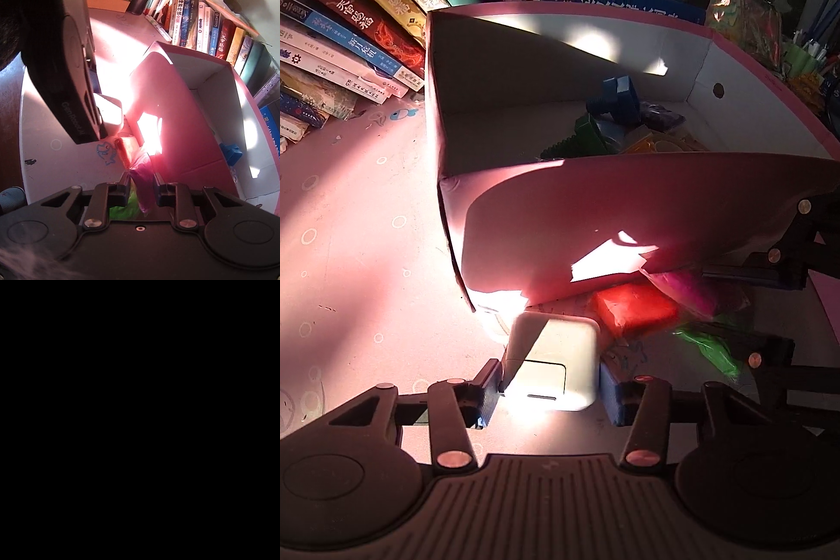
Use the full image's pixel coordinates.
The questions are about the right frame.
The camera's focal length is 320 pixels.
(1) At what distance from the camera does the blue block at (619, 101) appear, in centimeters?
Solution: I'd say 24.7 centimeters.
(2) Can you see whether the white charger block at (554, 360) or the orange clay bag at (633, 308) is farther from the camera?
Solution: The farther one is the orange clay bag.
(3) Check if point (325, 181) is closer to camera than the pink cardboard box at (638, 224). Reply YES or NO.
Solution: NO.
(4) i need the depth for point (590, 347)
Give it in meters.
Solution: Estimated at 0.145 meters.
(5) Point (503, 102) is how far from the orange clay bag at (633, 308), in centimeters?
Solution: Around 22.5 centimeters, point to point.
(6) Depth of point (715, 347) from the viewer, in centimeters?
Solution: Maybe 17.9 centimeters.
